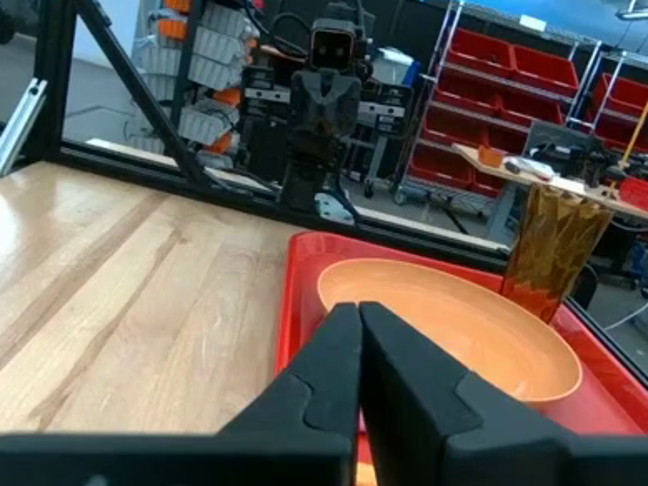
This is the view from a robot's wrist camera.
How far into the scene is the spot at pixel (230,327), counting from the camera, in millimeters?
465 mm
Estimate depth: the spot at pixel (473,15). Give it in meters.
3.917 m
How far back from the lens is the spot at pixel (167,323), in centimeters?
44.0 cm
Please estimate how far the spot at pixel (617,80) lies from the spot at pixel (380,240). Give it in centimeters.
374.5 cm
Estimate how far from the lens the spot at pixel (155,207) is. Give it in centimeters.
68.0 cm
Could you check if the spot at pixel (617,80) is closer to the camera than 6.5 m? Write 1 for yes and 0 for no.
1
